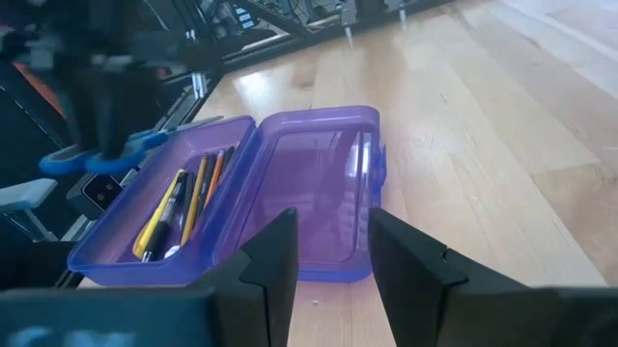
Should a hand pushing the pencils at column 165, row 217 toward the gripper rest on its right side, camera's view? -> no
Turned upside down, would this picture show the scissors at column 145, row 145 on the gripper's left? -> no
